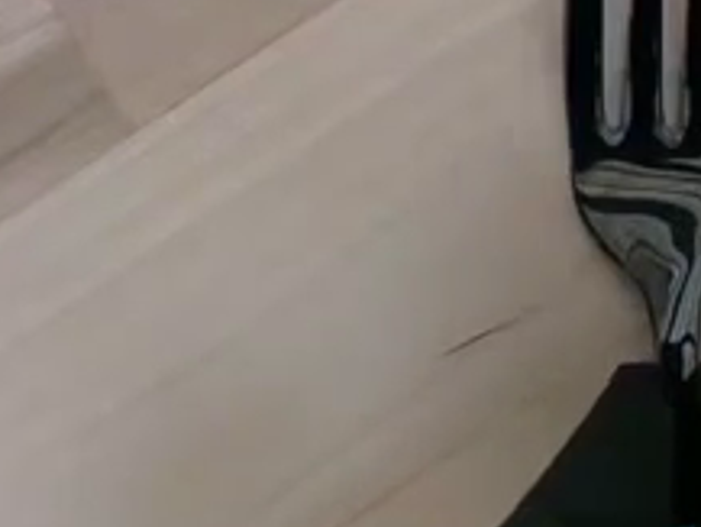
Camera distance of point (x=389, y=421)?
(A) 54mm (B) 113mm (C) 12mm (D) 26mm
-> (B) 113mm
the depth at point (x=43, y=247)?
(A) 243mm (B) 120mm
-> (B) 120mm
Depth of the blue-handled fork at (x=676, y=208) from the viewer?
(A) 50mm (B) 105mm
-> (B) 105mm
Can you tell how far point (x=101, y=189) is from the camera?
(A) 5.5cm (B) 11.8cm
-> (B) 11.8cm
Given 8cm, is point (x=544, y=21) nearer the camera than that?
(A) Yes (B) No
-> (B) No
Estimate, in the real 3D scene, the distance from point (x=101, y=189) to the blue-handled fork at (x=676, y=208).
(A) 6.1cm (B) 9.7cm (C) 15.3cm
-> (A) 6.1cm
